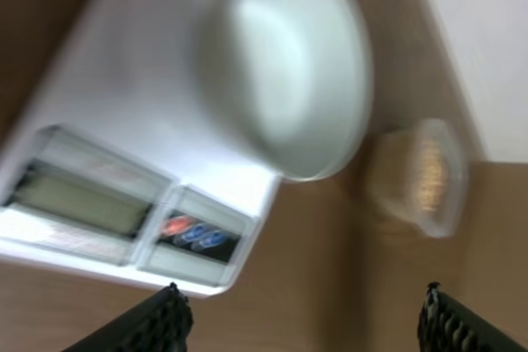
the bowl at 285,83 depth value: 242 millimetres
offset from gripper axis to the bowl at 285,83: left: 16 millimetres, up: 32 millimetres
